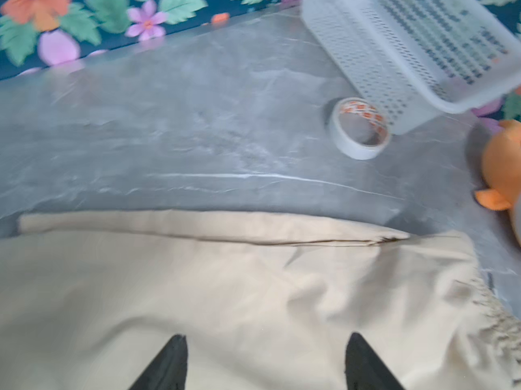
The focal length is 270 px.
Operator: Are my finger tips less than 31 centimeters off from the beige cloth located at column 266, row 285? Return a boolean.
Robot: True
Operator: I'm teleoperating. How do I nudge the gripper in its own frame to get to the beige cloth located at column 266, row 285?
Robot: Right 0.1 centimeters, down 12.2 centimeters, forward 15.6 centimeters
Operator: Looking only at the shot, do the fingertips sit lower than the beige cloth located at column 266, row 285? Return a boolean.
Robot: True
